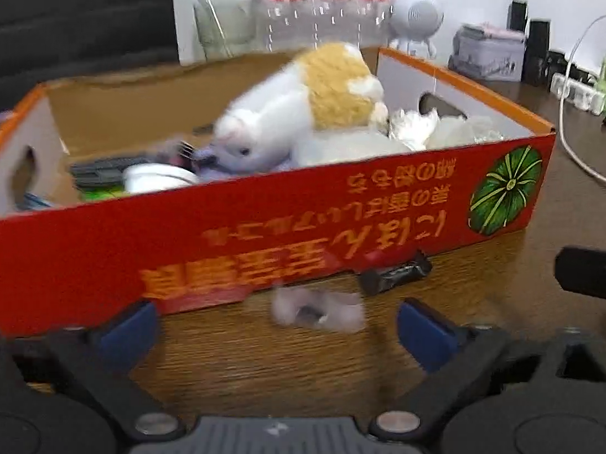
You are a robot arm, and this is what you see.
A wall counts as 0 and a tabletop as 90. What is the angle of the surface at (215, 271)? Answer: about 3°
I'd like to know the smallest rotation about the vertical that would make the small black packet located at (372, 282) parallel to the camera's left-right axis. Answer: about 14°
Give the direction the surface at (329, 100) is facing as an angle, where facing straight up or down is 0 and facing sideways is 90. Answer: about 78°
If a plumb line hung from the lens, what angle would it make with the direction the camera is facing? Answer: about 54°
